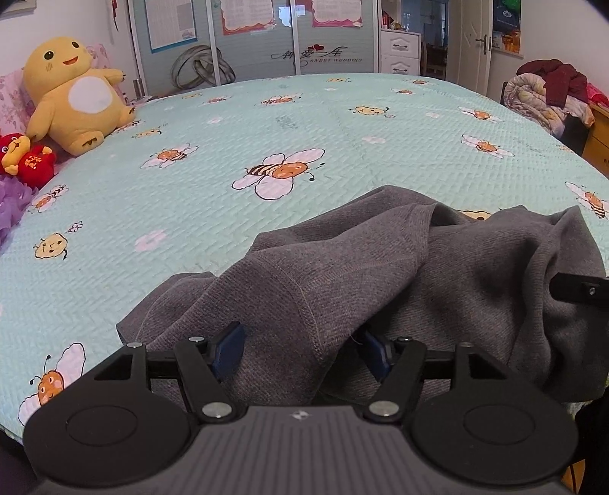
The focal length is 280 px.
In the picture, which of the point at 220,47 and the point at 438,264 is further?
the point at 220,47

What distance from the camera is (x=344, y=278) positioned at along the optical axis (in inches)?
6.49

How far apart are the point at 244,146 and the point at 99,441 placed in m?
0.636

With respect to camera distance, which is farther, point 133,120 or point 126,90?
point 126,90

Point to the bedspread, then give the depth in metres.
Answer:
(266,126), 0.690 metres

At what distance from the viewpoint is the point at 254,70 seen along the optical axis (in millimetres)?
1992

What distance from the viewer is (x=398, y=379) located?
74 mm

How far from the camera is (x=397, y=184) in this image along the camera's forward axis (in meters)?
0.437

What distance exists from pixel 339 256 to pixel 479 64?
305.4cm

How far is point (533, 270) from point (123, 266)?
0.447m

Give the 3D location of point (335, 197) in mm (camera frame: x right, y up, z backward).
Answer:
(54, 91, -419)

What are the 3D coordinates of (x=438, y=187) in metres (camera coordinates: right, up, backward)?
(0.233, 0.119, -0.427)

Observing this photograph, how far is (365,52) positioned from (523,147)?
76.54 inches

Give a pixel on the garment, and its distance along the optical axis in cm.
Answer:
(380, 274), 17.0 cm

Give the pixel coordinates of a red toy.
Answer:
[27, 158]

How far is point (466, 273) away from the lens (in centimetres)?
17.6

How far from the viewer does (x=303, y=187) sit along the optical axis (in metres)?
0.445

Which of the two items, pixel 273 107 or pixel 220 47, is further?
pixel 220 47

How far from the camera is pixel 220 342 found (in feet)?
0.378

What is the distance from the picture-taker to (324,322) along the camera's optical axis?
146 mm
